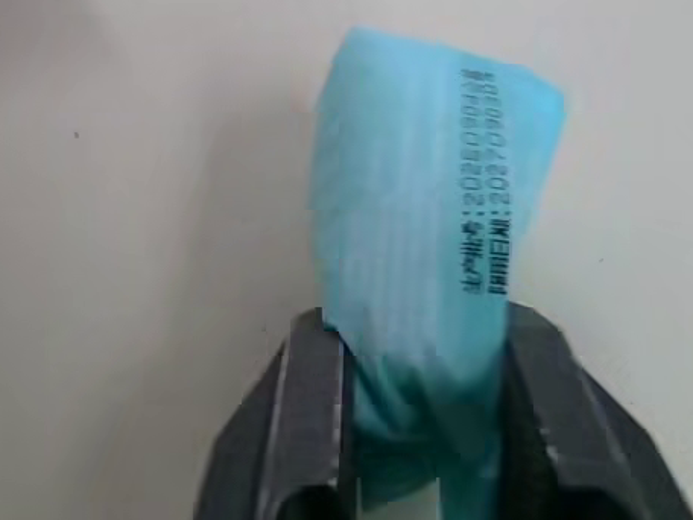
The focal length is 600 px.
The camera's distance to the light-blue packet @ (438, 222) comes out to 8 cm.
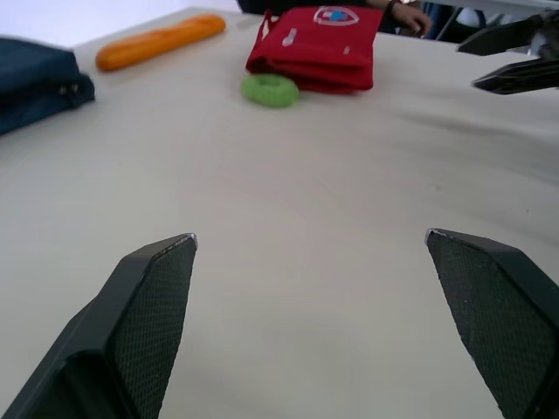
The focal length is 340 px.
The camera's distance to the pouch @ (319, 35) comes out to 44 cm.
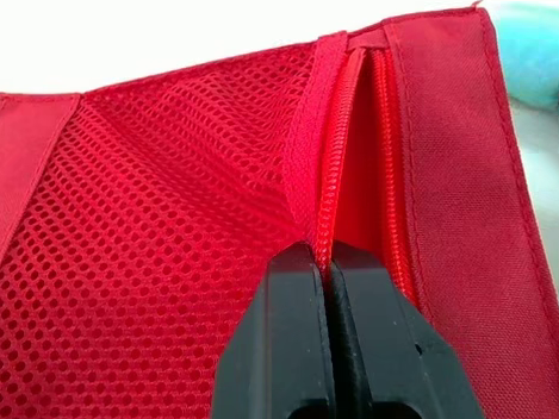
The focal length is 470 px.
The camera's distance to the spot at pixel (529, 411) comes out to 9 cm.
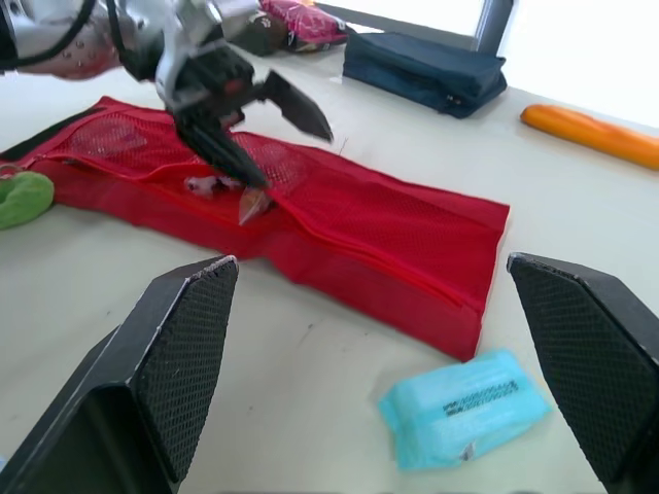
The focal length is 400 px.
The camera's distance to the spot at pixel (386, 417) comes out to 22 cm.
